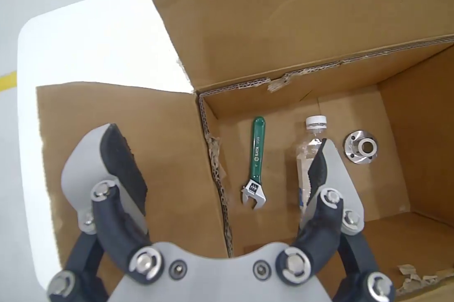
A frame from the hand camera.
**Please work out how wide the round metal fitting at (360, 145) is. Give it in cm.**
About 5.3 cm.

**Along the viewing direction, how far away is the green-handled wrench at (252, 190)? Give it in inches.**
Its depth is about 12.8 in.

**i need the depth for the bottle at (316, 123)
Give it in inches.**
Around 12.0 in.

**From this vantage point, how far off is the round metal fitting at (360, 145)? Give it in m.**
It's roughly 0.316 m from the lens.

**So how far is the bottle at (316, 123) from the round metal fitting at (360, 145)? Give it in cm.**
About 8.7 cm.

